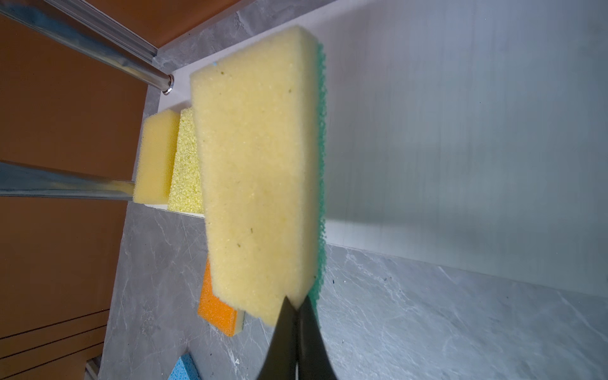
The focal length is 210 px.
From the camera's viewpoint, the closer of the orange sponge at (x=216, y=312) and the pale tan sponge at (x=256, y=91) is the pale tan sponge.
Physically, the pale tan sponge at (x=256, y=91) is about 109 millimeters in length.
As far as I can tell, the pale yellow sponge at (x=161, y=125) is 275 millimeters from the camera.
The pale yellow sponge at (x=161, y=125) and the pale tan sponge at (x=256, y=91) sit about 250 millimeters from each other.
